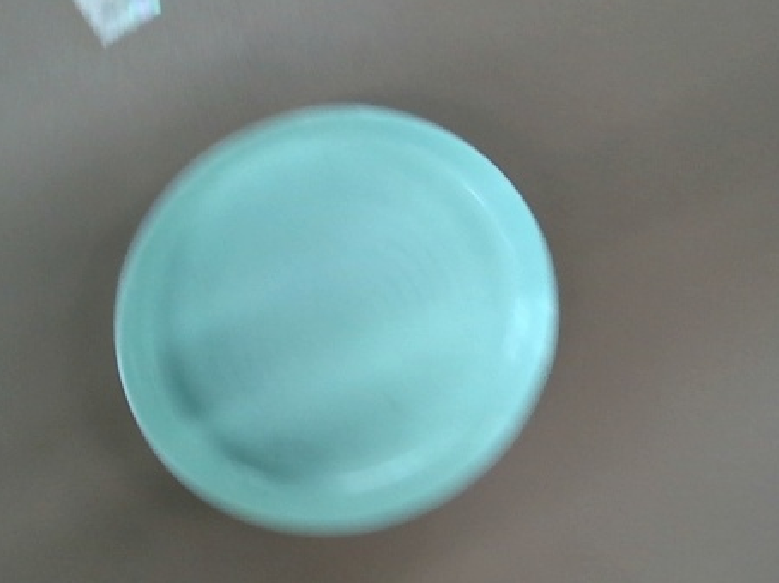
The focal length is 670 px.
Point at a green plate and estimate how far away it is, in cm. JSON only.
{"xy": [337, 300], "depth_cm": 28.3}
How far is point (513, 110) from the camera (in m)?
0.27
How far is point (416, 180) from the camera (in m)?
0.27
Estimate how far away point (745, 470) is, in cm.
38.8
